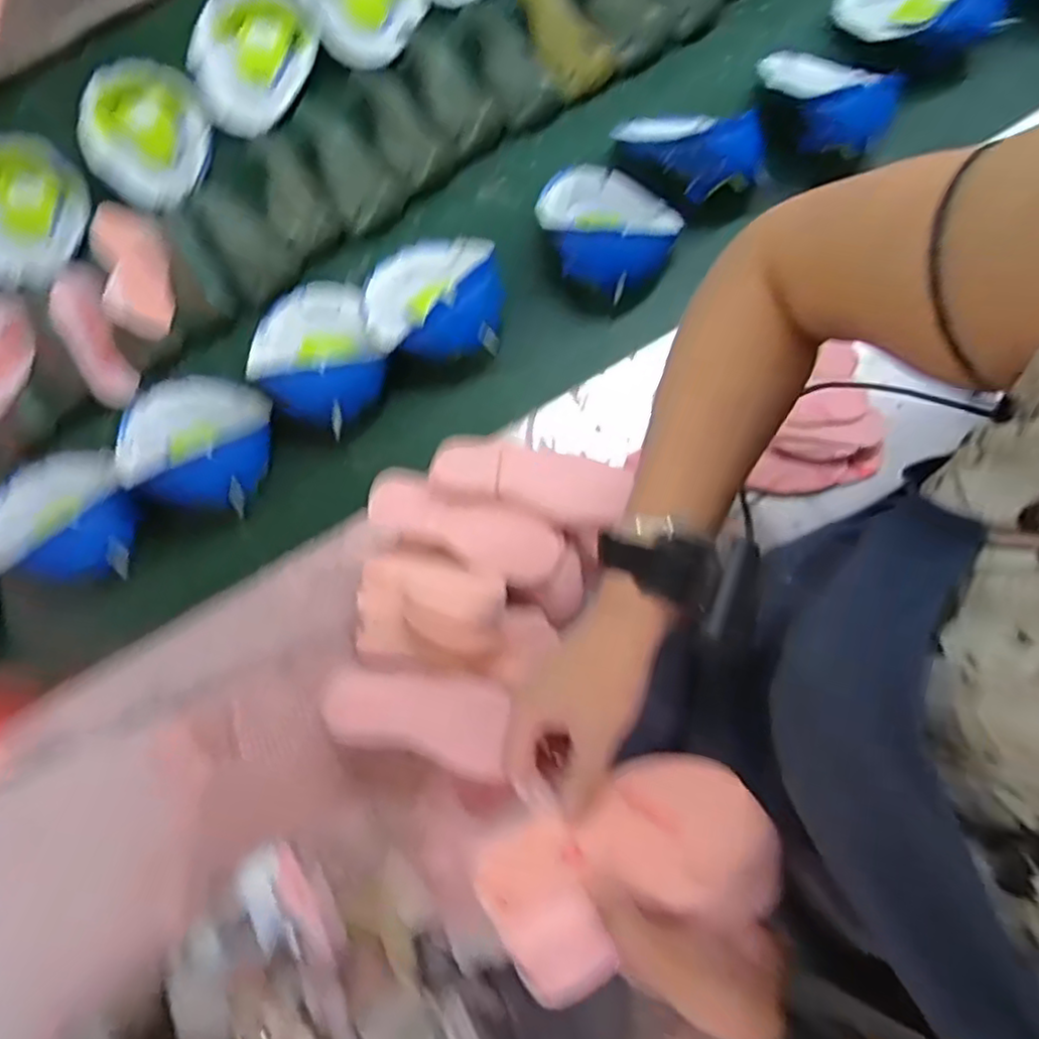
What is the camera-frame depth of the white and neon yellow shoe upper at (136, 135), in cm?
79.2
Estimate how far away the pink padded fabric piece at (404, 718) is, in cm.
52.3
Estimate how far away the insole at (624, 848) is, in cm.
39.4
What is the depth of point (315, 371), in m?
0.661
